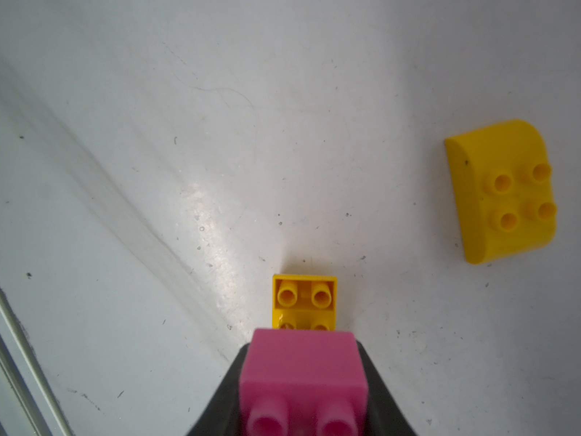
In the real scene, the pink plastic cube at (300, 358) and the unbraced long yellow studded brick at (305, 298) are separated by 5 centimetres, point to point.
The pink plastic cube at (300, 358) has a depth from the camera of 7 centimetres.
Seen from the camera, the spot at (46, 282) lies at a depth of 15 centimetres.
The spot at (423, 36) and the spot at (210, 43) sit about 10 centimetres from each other.
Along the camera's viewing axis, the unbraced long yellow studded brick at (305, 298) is 12 centimetres out.
